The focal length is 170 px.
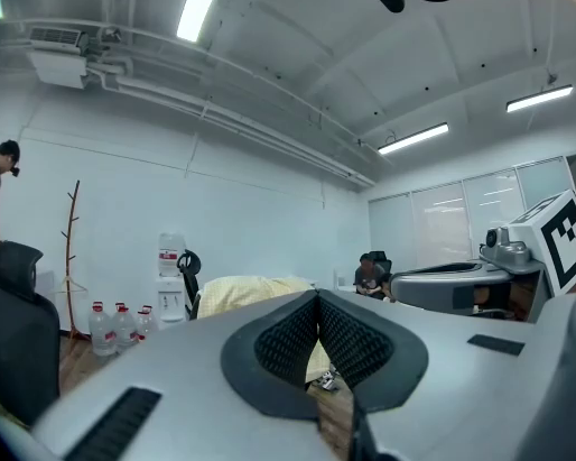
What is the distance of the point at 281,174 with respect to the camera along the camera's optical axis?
2.771m

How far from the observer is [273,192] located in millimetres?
2658

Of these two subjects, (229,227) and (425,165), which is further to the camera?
(425,165)

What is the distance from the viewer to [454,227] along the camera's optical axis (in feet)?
7.209

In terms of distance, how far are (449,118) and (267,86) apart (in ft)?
11.276

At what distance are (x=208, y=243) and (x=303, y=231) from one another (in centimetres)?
150.0

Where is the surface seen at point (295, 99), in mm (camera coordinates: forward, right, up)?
(2362, 59, 2204)

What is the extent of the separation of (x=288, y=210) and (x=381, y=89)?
2.587 metres

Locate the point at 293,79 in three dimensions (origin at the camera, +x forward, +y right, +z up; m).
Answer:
(2.028, -0.001, 2.332)

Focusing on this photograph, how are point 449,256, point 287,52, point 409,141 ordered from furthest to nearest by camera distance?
1. point 449,256
2. point 409,141
3. point 287,52

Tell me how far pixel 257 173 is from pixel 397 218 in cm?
296.3

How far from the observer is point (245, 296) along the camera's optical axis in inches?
12.13

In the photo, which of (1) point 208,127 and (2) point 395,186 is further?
(2) point 395,186

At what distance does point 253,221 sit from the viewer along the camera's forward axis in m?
2.433

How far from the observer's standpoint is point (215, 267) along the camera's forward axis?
210.1 centimetres

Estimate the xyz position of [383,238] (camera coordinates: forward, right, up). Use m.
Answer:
(3.414, 2.120, -0.219)

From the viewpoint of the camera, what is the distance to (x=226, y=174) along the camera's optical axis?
88.58 inches

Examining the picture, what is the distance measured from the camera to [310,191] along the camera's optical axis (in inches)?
121.93

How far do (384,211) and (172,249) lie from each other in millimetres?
3883

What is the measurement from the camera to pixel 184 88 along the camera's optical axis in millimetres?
1713

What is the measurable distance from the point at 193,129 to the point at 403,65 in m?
3.159

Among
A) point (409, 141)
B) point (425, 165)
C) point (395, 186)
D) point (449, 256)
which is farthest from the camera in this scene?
point (395, 186)

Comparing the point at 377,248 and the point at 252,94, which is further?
the point at 377,248
